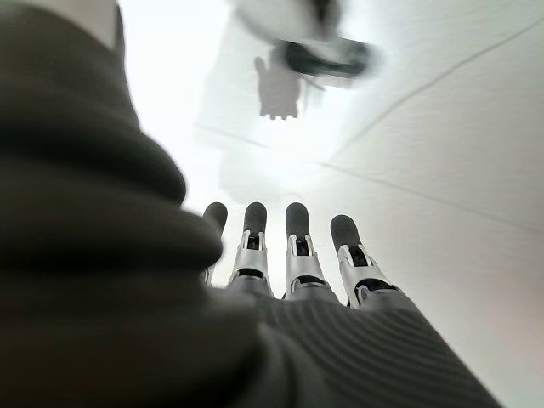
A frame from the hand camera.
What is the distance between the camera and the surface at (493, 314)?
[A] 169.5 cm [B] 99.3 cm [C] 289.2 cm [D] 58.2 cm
[D]
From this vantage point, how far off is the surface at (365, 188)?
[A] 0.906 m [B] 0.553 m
[B]
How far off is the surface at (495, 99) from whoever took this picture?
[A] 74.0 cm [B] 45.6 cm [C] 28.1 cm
[B]
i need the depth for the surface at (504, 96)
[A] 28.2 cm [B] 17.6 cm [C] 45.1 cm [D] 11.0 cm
[C]
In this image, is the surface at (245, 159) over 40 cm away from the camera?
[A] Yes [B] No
[A]
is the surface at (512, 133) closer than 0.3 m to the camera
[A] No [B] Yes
[A]
